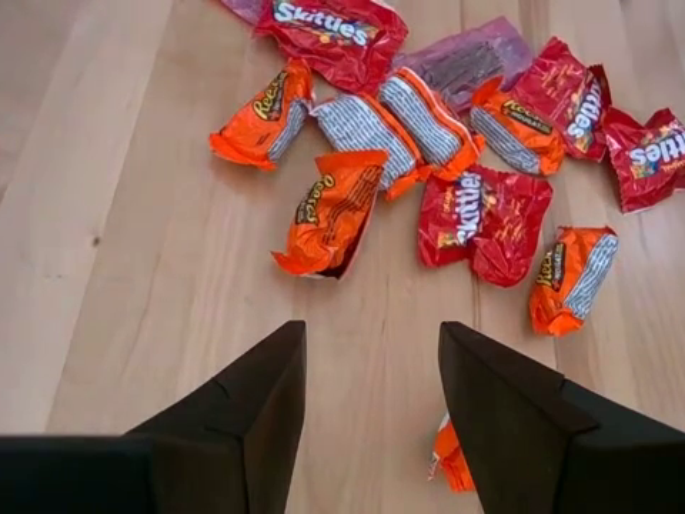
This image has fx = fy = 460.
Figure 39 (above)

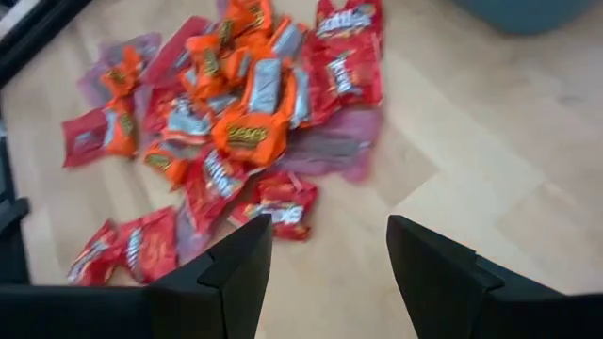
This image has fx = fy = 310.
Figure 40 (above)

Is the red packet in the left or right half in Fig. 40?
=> left
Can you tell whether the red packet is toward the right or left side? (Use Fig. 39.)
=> right
